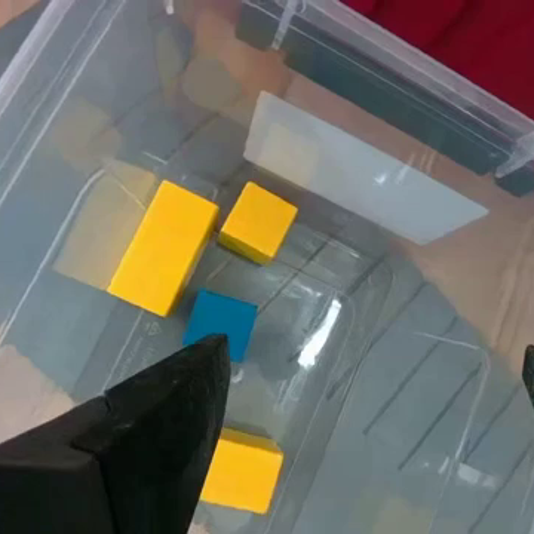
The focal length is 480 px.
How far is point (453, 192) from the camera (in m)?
0.202
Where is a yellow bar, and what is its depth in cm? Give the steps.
Pixel: (155, 269)
Opposite edges: (137, 304), (193, 193)
Size in pixels = sqrt((193 - 137)**2 + (304 - 193)**2) = 124 px
True size ~ 6.1 cm
Distance from the camera = focal length * true size / size in pixels = 480 * 6.1 / 124 = 23.6 cm
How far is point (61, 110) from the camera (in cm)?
13.3
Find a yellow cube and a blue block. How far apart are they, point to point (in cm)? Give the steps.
Yellow cube: at (260, 217), depth ~ 25.1 cm
Blue block: at (224, 316), depth ~ 25.3 cm
Difference across the image ~ 5.5 cm
Depth difference = 25.3 - 25.1 = 0.2 cm
Distance = sqrt(difference across the image**2 + depth difference**2) = sqrt(5.5**2 + 0.2**2) = 5.5 cm
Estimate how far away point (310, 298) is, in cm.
28.7
